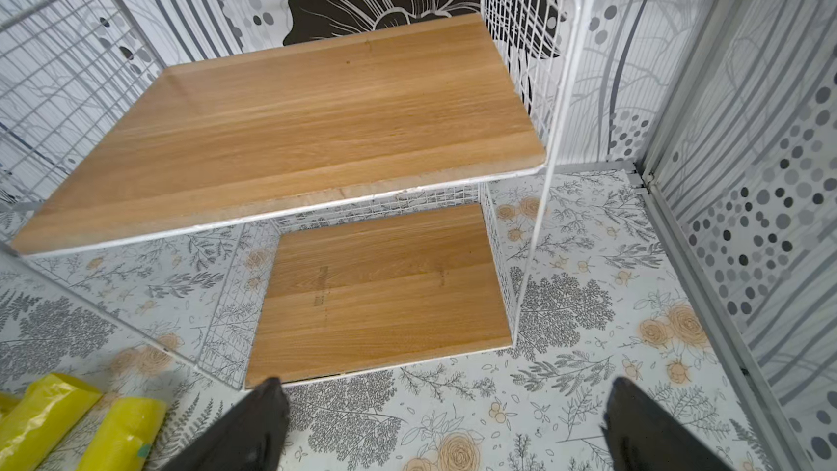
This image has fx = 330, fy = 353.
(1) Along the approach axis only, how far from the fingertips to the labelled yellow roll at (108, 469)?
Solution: 9.7 centimetres
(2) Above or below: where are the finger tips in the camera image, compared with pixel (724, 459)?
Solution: above
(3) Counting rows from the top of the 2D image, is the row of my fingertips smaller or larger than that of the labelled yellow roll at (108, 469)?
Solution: smaller
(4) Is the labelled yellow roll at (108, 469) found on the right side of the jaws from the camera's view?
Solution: no
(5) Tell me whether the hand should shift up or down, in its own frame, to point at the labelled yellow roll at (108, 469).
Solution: down
